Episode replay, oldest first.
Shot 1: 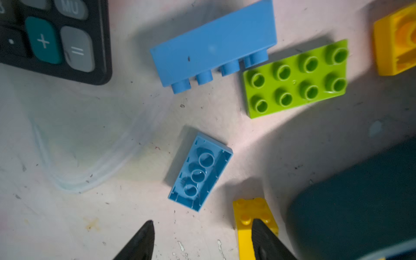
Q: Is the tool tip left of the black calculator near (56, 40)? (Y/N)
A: N
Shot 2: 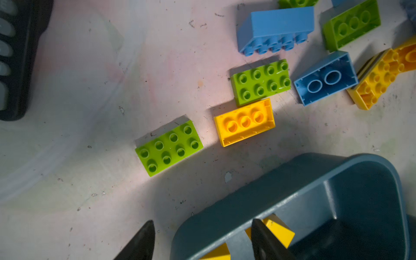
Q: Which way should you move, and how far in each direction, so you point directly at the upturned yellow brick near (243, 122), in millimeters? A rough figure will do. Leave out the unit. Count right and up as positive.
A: [49, 31]
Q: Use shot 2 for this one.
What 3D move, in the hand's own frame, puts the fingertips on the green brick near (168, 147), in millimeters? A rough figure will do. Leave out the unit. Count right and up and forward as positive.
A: [-34, 13, 73]
